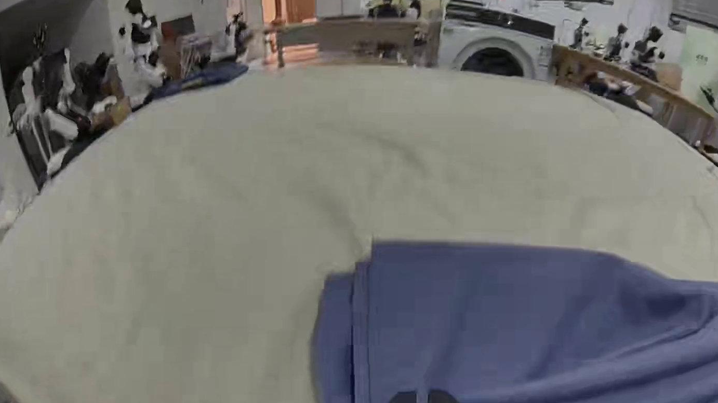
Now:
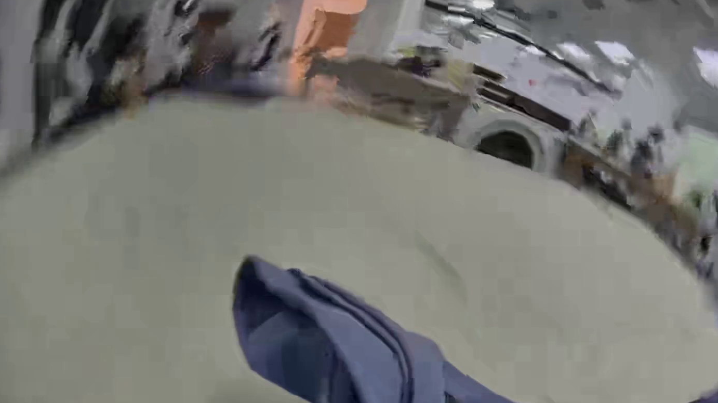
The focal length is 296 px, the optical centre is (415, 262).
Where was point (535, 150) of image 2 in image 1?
[523, 61]
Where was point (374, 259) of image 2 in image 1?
[340, 160]
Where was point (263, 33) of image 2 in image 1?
[228, 26]
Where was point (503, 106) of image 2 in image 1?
[478, 25]
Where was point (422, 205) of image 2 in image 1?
[392, 115]
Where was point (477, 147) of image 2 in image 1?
[461, 67]
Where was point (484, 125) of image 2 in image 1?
[464, 46]
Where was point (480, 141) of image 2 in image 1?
[463, 62]
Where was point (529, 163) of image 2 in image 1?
[519, 74]
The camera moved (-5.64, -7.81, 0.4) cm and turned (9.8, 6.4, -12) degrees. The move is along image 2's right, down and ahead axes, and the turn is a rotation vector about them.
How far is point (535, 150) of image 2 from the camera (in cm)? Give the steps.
Same point in image 1: (523, 61)
Lens distortion: too large to triangulate
Depth ≈ 142.5 cm
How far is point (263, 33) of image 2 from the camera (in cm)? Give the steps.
Same point in image 1: (228, 26)
Lens distortion: too large to triangulate
Depth ≈ 239.0 cm
